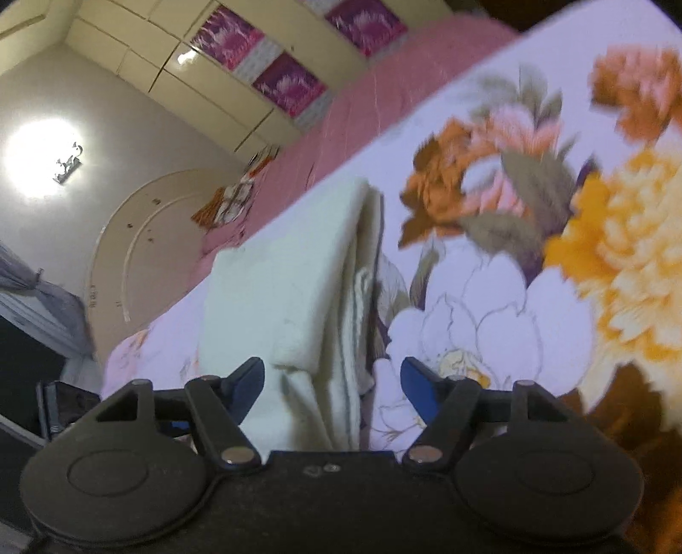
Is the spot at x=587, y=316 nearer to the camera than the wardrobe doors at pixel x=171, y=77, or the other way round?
the spot at x=587, y=316

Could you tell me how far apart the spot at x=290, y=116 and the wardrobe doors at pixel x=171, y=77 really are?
1.04 meters

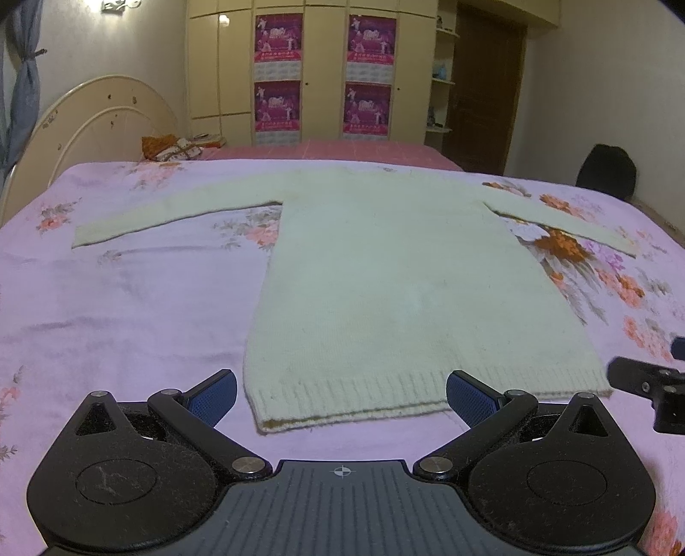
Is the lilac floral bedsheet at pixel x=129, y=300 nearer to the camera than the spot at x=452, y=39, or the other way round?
the lilac floral bedsheet at pixel x=129, y=300

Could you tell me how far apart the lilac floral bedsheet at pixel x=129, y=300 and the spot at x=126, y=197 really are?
0.34 meters

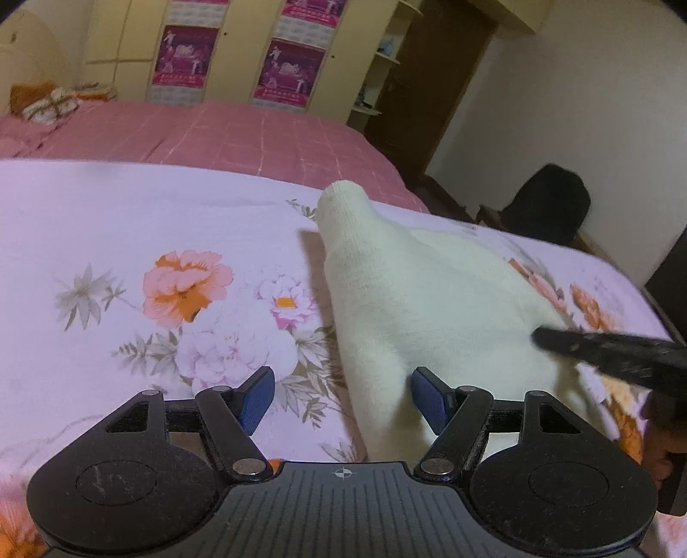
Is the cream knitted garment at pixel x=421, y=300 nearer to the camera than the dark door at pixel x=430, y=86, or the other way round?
the cream knitted garment

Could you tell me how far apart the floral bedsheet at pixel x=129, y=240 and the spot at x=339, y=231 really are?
0.14 meters

